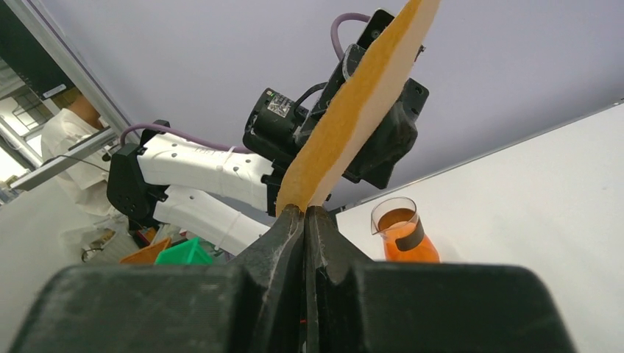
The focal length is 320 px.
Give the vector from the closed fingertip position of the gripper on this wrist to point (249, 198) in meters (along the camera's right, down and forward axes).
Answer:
(-0.075, 0.012, 0.256)

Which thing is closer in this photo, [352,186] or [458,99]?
[458,99]

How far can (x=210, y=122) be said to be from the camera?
0.695 metres

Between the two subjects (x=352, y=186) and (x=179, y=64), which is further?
(x=352, y=186)

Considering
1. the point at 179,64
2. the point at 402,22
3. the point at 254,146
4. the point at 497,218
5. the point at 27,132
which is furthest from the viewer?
the point at 27,132

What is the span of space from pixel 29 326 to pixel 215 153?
15.78 inches

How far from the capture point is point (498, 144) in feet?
2.449

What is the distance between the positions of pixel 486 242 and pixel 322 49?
461mm

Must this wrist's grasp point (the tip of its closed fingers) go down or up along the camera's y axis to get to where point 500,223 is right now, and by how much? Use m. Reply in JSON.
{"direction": "down", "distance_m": 0.065}

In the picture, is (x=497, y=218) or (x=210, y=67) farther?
(x=210, y=67)

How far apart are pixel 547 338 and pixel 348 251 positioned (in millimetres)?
64

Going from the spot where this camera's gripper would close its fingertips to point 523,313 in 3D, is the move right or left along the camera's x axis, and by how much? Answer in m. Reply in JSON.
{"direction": "right", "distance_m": 0.023}

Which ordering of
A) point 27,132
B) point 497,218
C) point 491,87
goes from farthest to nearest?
point 27,132
point 491,87
point 497,218

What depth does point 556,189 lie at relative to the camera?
0.550 m

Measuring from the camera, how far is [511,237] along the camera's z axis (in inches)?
20.28

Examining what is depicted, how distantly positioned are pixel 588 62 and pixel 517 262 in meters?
0.491

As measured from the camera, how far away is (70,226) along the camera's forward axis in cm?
232.2

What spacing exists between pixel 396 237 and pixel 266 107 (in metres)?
0.294

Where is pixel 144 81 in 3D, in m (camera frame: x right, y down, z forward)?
(-0.339, -0.191, 0.647)

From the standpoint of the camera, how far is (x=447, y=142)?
2.427 feet

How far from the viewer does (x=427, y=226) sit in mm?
610

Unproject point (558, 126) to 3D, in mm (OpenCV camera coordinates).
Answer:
(544, -107, 687)

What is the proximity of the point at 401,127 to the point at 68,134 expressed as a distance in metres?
1.535

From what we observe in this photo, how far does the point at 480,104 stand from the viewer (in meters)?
0.696

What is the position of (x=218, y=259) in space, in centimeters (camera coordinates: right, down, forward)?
(-23.6, 21.7, 81.7)

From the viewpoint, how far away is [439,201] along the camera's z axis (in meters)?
0.648

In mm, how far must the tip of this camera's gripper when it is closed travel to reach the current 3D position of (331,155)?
34
